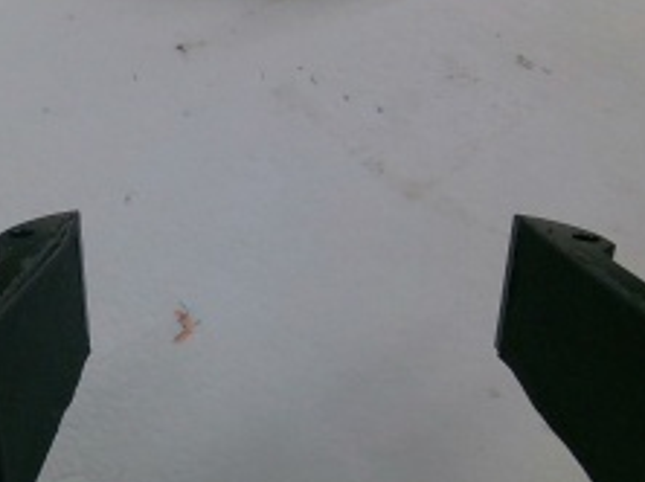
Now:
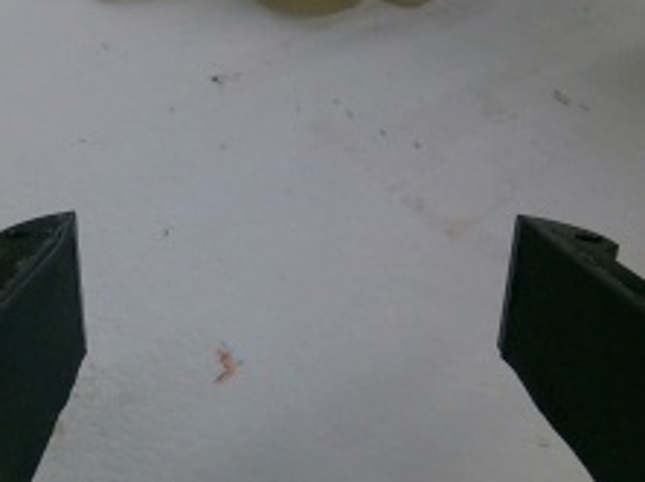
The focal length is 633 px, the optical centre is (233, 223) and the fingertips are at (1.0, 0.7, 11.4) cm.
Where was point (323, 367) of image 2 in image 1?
[281, 326]
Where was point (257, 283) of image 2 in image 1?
[216, 245]
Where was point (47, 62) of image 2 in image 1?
[11, 33]
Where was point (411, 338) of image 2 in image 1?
[369, 297]
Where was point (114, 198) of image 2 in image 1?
[76, 166]
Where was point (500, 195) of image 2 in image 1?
[461, 157]
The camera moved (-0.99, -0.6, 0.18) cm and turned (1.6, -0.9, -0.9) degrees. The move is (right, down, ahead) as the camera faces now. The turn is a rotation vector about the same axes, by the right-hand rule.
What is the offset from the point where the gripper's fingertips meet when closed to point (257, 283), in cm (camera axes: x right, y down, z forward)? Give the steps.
In image 1: (216, 245)
Lens distortion: small
With the camera's turn undone = (216, 245) rotated by (-1.6, 0.9, 0.9) degrees = (225, 263)
Disparity in x = 225 - 257 = -32 px
Pixels from centre = 225 - 233 = -8 px
Depth = (focal length · move right - pixels from centre · move ahead) / disparity = (633 · (-0.99) - (-8) · 0.18) / (-32) = (-626.67 - (-1.44)) / (-32) = -625.23 / (-32) = 19.5 cm
Right of the camera = (x - centre x) · depth / focal length = (257 - 233) · 19.5 / 633 = 0.7 cm
Down from the camera = (y - centre y) · depth / focal length = (283 - 223) · 19.5 / 633 = 1.8 cm
From the fingertips = (right, down, depth) - fingertips = (0.7, 1.8, 19.5) - (1.0, 0.7, 11.4) = (-0.3, 1.1, 8.1) cm
Is that point where the fingertips would close? no
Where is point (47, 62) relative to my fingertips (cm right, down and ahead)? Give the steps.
In image 1: (11, 33)
Lens distortion: small, but the parallax is too slight for a reliable depth
Estimated depth ≈ 28.1 cm
Right of the camera = (x - centre x) · depth / focal length = (47 - 233) · 28.1 / 633 = -8.3 cm
Down from the camera = (y - centre y) · depth / focal length = (62 - 223) · 28.1 / 633 = -7.1 cm
From the fingertips = (right, down, depth) - fingertips = (-8.3, -7.1, 28.1) - (1.0, 0.7, 11.4) = (-9.3, -7.8, 16.7) cm
Is that point where the fingertips would close? no
